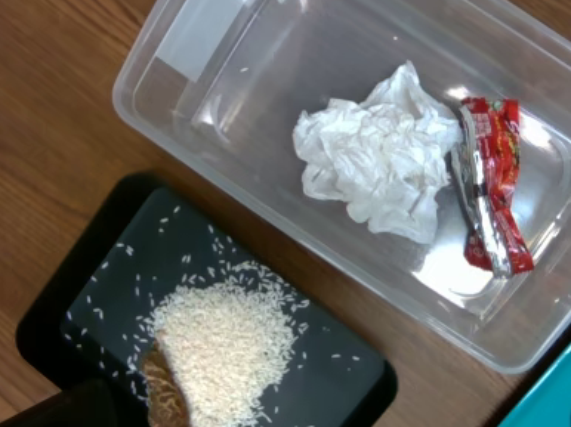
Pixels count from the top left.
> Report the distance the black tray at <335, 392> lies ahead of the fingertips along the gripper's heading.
23.7 cm
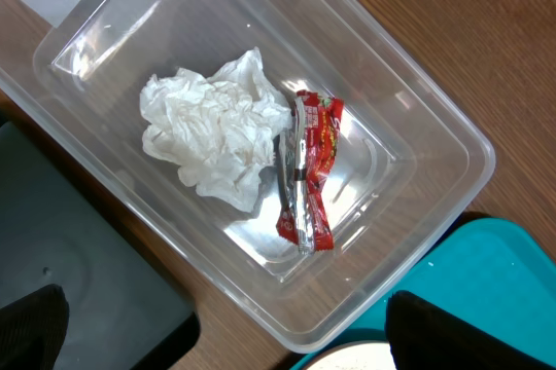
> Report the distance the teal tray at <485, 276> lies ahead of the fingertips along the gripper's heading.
18.2 cm
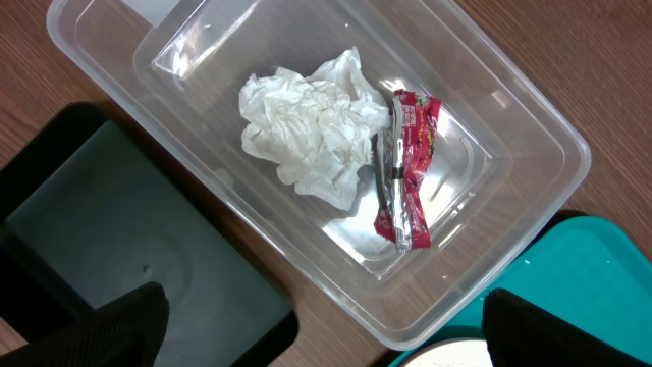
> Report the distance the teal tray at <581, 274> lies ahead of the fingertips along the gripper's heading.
18.2 cm
